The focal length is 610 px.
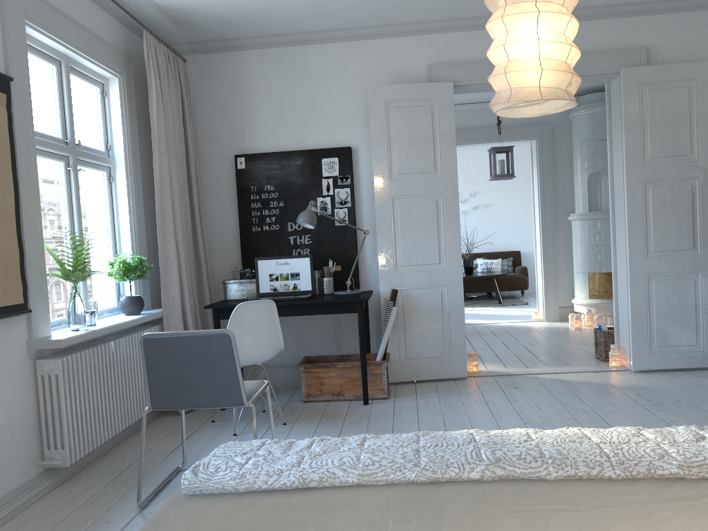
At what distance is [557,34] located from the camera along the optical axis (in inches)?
85.0

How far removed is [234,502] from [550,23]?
1.86 meters

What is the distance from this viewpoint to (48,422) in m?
3.04

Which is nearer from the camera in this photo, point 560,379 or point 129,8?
point 129,8

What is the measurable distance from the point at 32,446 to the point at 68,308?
2.37 ft

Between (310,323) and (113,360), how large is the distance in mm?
1799

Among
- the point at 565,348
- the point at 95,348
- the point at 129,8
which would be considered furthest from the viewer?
the point at 565,348

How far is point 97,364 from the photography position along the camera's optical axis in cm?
338

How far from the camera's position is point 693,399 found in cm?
395

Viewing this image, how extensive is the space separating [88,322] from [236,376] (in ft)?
4.17

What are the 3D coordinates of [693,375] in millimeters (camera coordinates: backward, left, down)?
(-4610, -2550, 739)

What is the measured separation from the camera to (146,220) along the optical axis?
14.7ft

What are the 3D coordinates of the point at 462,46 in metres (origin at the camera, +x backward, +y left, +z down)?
(-4.82, -0.85, -1.81)

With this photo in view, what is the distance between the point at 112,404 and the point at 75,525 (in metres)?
0.98

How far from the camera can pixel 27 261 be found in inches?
118

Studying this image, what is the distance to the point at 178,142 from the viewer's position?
449cm

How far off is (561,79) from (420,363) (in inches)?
120

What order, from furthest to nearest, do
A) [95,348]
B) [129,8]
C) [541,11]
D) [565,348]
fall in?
[565,348]
[129,8]
[95,348]
[541,11]

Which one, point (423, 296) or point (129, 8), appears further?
point (423, 296)

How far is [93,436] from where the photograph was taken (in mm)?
3302

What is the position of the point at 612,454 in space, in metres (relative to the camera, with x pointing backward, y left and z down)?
(-1.43, -0.60, 0.42)

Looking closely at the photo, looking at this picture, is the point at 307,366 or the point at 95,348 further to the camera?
the point at 307,366

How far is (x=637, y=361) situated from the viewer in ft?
15.7
